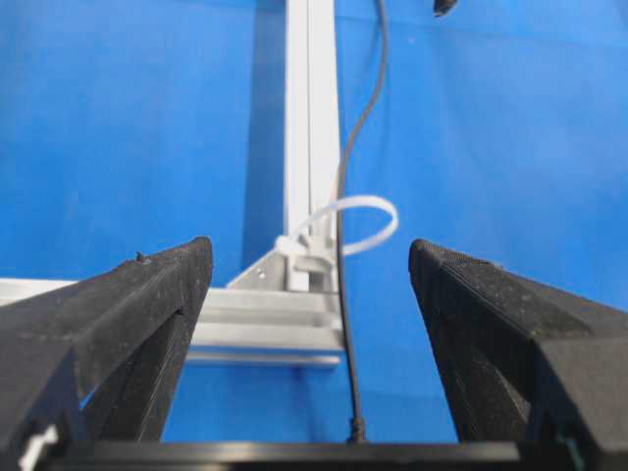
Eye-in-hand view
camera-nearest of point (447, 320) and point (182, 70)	Point (447, 320).
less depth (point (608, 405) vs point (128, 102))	Point (608, 405).
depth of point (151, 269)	11.6 cm.
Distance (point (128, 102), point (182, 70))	4.6 cm.
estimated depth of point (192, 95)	41.0 cm.
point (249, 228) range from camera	35.7 cm.
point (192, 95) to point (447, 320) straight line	31.5 cm.
